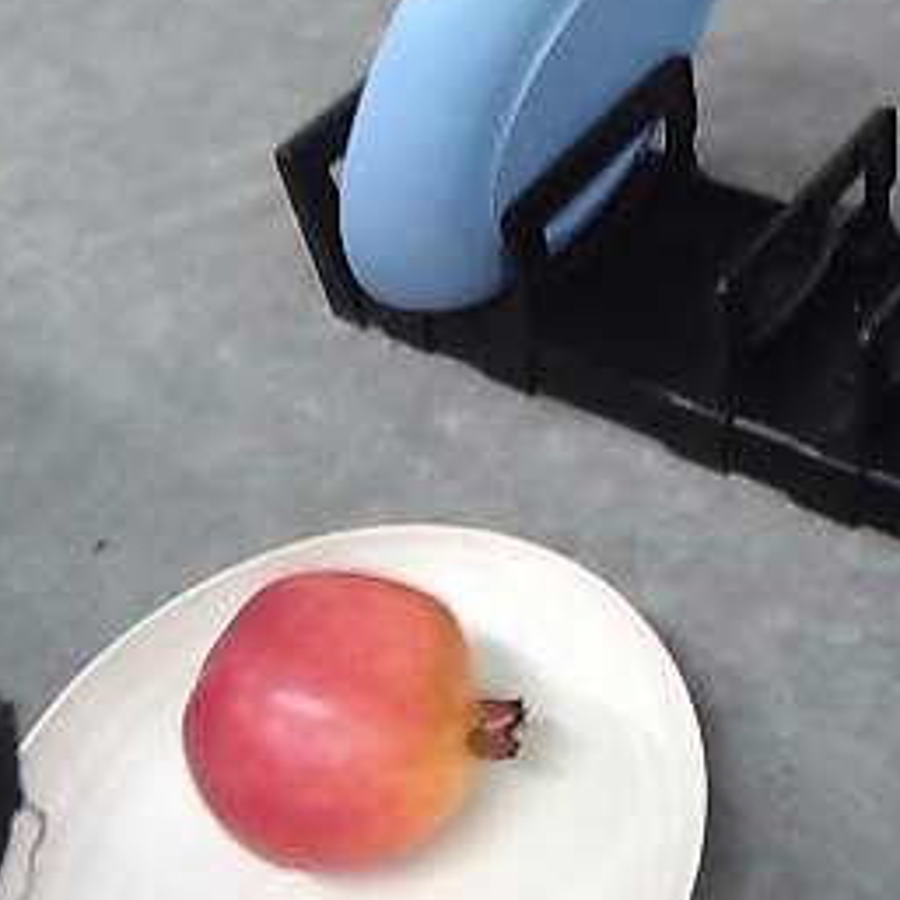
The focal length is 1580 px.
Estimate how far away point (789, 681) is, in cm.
45.7
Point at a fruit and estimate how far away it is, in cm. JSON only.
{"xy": [337, 719], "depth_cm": 39.8}
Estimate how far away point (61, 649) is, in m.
0.511
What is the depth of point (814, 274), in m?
0.543
